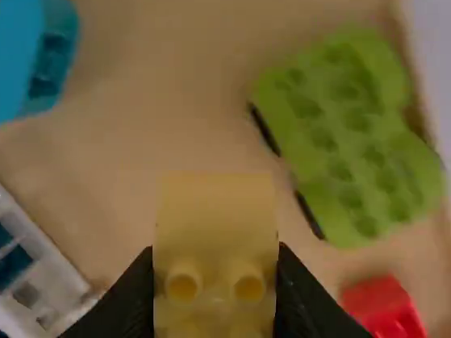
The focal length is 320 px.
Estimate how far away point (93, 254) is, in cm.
17.7
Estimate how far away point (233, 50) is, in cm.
14.9
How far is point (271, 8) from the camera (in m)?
0.14
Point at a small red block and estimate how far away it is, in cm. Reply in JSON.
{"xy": [384, 306], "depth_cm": 16.3}
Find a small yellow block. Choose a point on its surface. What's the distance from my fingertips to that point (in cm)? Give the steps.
Where the fingertips would meet: at (215, 261), depth ≈ 9.5 cm
Small yellow block: at (216, 226), depth ≈ 8.1 cm
Ahead = object depth - fingertip depth = 8.1 - 9.5 = -1.4 cm
Right of the fingertips ≈ 0.0 cm
Down from the fingertips ≈ -1.4 cm
Total distance = √(ahead² + right² + down²) = √((-1.4)² + 0.0² + (-1.4)²) = 2.0 cm
